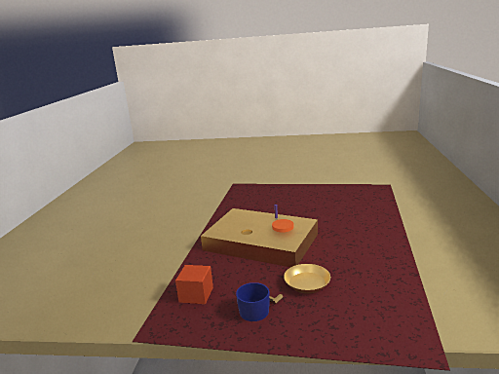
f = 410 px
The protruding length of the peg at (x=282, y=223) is 0.7 cm.
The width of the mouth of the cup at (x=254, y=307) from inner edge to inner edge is 4.6 cm.
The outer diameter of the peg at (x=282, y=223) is 4.2 cm.
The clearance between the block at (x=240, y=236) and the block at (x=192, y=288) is 10.2 cm.
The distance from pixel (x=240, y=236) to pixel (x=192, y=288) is 17.1 cm.
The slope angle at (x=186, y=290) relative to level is 90 degrees.
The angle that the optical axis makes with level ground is 21 degrees.
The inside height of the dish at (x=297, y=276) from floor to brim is 1.1 cm.
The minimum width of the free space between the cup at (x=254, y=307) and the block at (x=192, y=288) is 5.5 cm.
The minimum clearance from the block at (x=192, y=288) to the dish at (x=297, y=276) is 11.8 cm.
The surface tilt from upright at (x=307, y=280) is 90 degrees.
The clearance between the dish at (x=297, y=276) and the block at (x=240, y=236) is 1.2 cm.
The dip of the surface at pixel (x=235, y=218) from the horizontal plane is 0 degrees.
